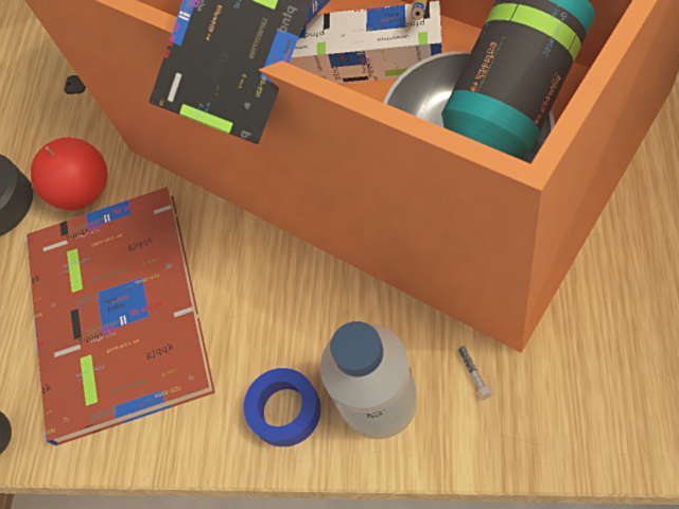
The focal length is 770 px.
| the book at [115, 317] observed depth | 0.597 meters. |
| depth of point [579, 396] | 0.527 meters. |
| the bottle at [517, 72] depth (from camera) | 0.526 meters. |
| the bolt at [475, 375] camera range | 0.537 meters. |
